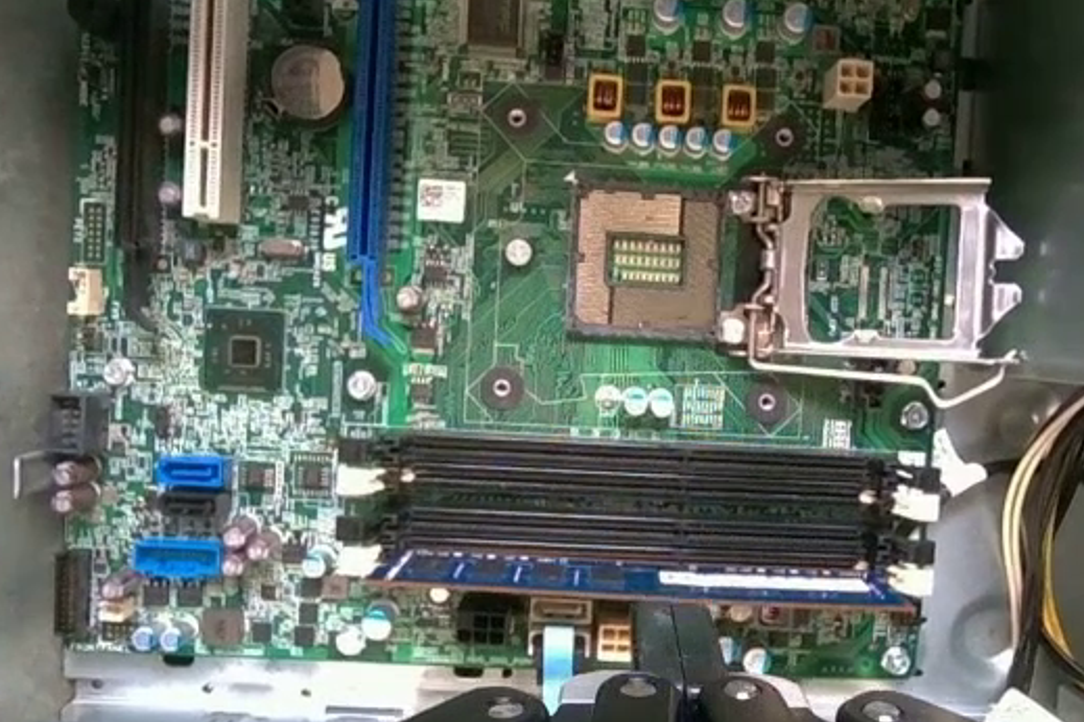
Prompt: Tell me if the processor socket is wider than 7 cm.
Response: no

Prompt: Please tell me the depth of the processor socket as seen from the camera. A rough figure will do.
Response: 23 cm

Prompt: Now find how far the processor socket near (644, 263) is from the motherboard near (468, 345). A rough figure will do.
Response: 5 cm

